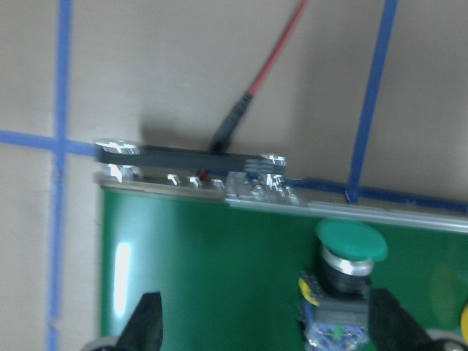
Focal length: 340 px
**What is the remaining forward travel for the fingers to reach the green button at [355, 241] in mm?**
57 mm

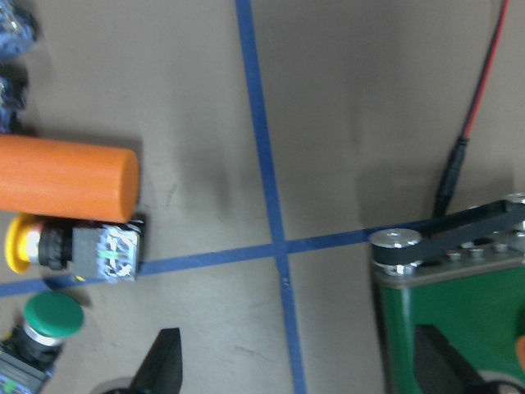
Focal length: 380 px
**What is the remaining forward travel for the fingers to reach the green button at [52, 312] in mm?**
87 mm

